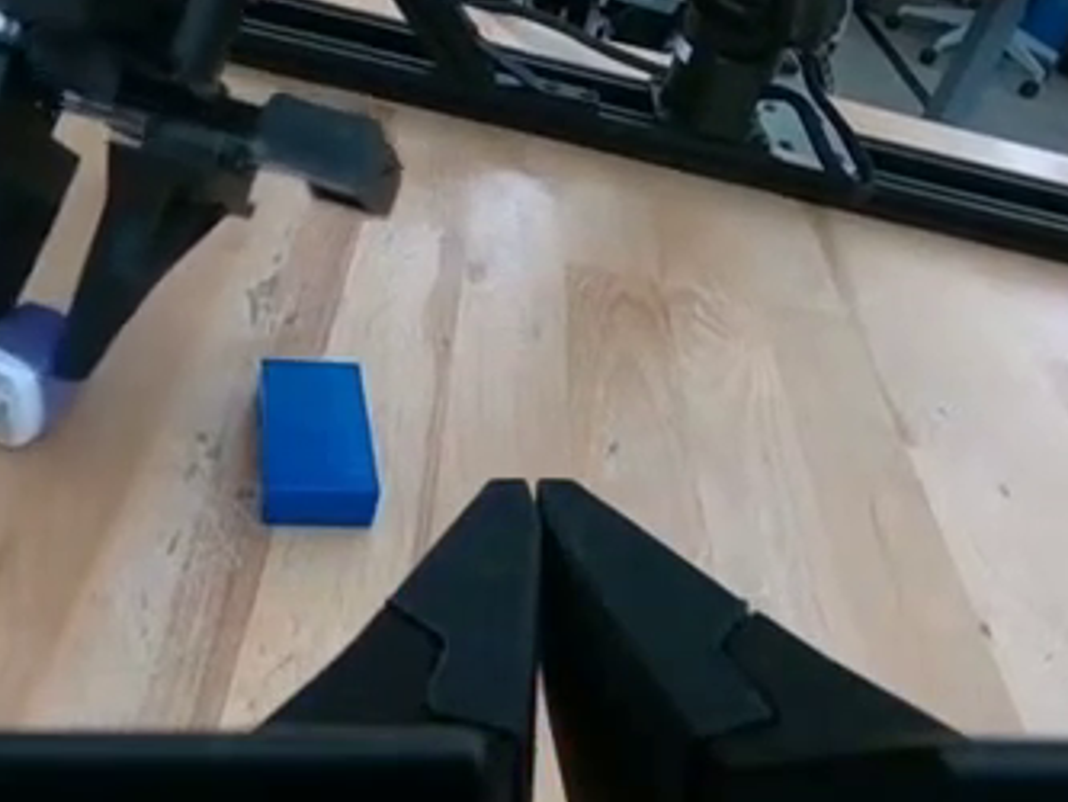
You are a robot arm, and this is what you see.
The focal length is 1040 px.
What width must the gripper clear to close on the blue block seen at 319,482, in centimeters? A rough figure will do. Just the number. 3
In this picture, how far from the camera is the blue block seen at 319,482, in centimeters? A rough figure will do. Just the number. 31
